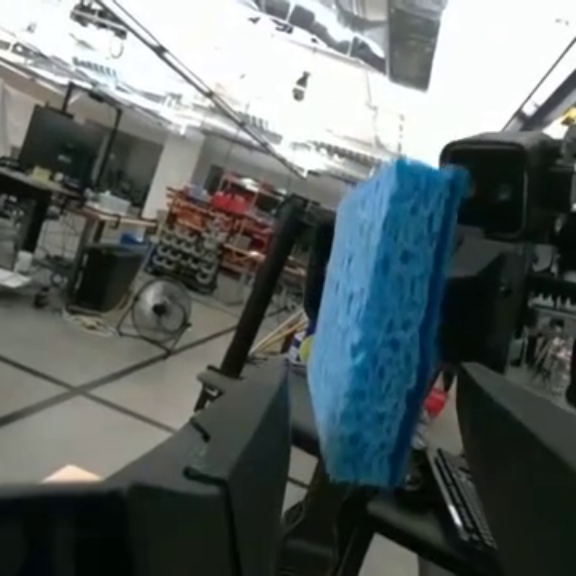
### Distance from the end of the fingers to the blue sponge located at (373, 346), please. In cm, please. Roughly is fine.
approx 1 centimetre

